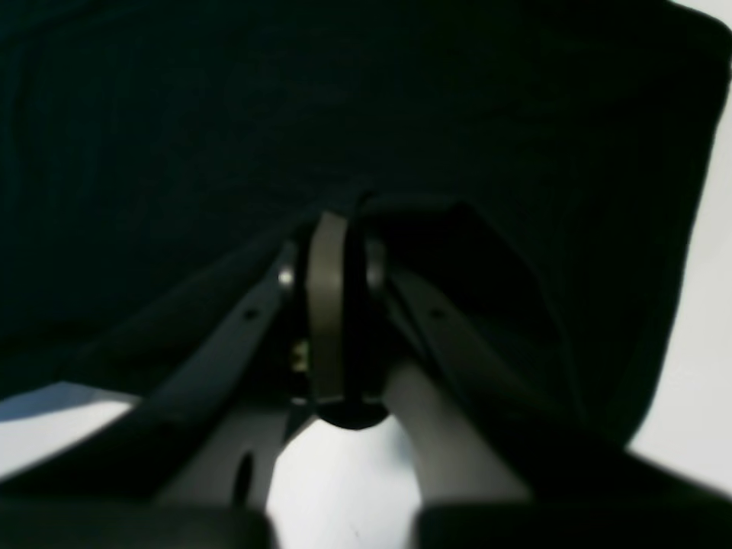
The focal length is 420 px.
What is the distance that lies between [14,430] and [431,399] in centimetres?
31.5

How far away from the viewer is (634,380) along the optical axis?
173 millimetres

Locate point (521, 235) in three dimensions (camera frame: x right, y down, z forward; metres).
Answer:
(0.074, -0.019, 0.202)

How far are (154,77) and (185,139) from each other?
0.218ft

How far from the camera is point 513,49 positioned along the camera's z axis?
0.750 ft

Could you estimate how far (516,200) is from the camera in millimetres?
210

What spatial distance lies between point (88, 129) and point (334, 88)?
20.7cm

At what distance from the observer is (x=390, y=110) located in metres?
0.24

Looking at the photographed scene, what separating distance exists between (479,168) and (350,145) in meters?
0.07

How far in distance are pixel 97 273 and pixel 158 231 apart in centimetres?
5.5

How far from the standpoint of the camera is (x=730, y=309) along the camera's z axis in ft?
0.58

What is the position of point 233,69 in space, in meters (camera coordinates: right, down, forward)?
(-0.091, -0.140, 0.281)

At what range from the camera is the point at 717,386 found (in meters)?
0.17

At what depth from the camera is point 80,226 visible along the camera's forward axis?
29.8 centimetres

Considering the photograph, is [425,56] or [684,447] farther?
[425,56]

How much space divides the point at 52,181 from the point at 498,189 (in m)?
0.33

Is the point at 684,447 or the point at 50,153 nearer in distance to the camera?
the point at 684,447

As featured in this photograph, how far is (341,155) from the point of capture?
0.24m

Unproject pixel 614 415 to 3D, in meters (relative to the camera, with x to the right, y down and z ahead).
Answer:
(0.099, 0.056, 0.170)

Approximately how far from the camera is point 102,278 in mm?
282

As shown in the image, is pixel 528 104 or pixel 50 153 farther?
pixel 50 153
